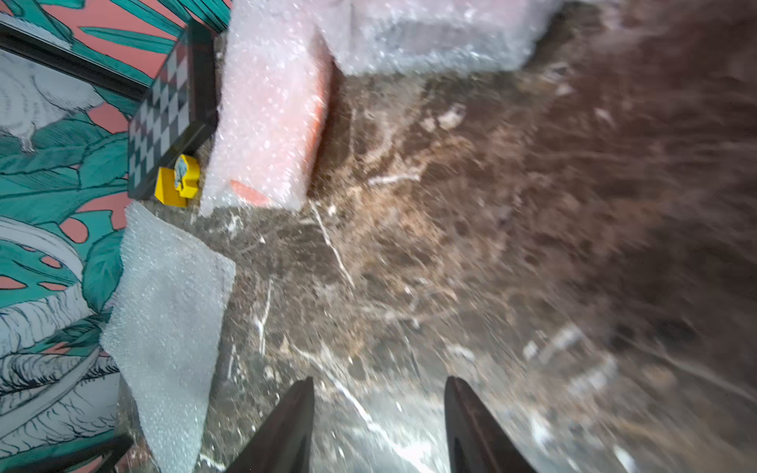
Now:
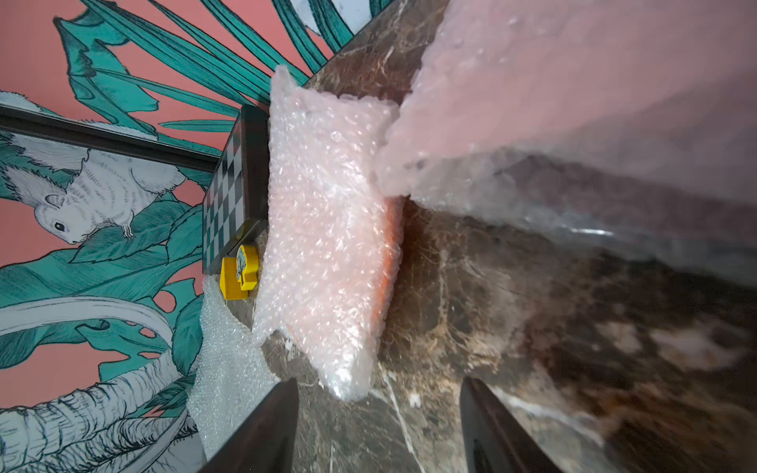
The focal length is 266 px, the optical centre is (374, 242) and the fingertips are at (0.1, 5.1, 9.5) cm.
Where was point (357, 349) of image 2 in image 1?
[295, 167]
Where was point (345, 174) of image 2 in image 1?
[292, 44]
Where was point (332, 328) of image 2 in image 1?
[277, 156]
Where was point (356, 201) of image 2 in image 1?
[298, 64]
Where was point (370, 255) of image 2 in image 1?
[306, 103]
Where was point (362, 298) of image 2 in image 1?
[300, 133]
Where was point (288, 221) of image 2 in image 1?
[242, 95]
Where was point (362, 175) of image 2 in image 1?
[303, 46]
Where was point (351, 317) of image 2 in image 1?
[292, 145]
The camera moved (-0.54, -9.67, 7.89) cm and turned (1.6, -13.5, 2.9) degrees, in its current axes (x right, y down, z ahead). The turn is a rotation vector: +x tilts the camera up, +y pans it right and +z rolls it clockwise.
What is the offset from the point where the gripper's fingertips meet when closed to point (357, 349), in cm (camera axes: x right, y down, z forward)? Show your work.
Match in image 1: (295, 167)
Lens distortion: small, but non-square pixels can throw off triangulation
Depth ≈ 13.5 cm
Right of the camera ≈ -0.9 cm
Down from the camera ≈ 5.1 cm
From the fingertips = (right, down, depth) - fingertips = (-0.9, 5.1, 13.5) - (0.1, 5.1, 9.5) = (-1.0, 0.0, 4.0) cm
Between the fingers? no
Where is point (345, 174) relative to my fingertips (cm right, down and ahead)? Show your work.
Match in image 1: (292, 44)
Lens distortion: small, but non-square pixels can throw off triangulation
Depth ≈ 12.8 cm
Right of the camera ≈ -1.4 cm
Down from the camera ≈ -3.0 cm
From the fingertips = (right, down, depth) - fingertips = (-1.4, -3.0, 12.8) - (0.1, 5.1, 9.5) = (-1.5, -8.1, 3.3) cm
Between the fingers? no
